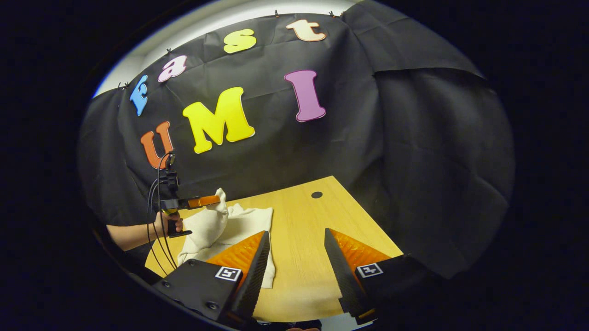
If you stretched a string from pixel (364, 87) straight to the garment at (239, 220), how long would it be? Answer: 100.6cm
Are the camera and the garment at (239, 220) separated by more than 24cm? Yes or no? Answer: Yes
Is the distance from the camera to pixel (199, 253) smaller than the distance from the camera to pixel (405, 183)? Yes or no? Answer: Yes
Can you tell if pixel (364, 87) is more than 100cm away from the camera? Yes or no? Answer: No
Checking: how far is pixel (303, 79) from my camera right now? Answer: 61.4cm
